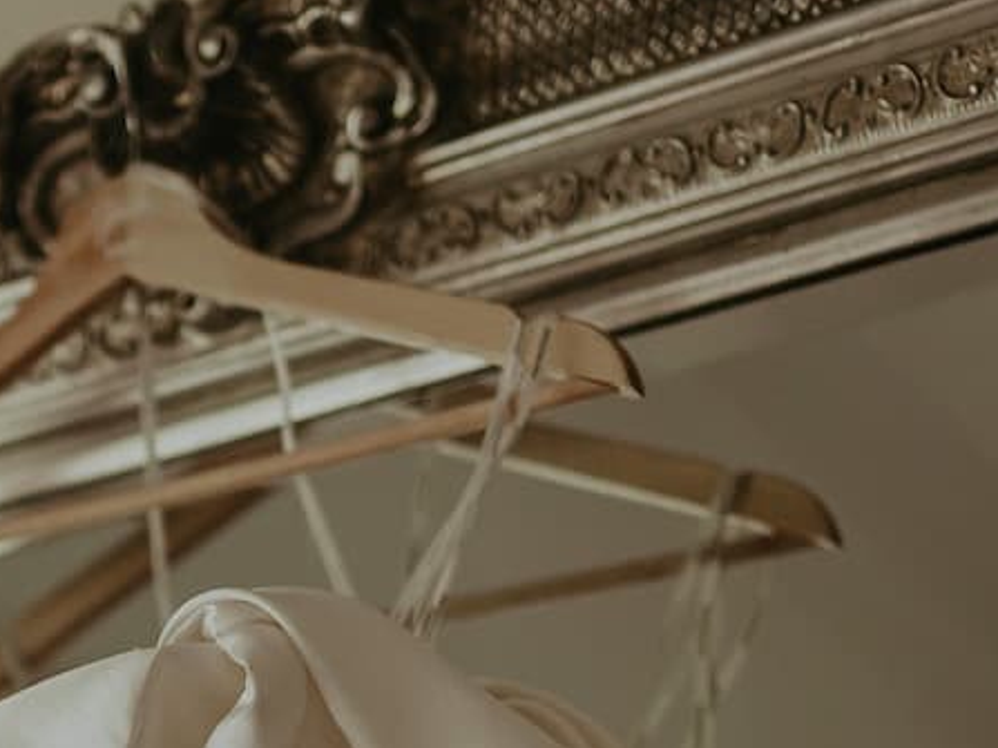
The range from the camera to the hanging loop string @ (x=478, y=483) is 2.52 meters.
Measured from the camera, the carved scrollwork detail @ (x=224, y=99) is 2.75 meters away.
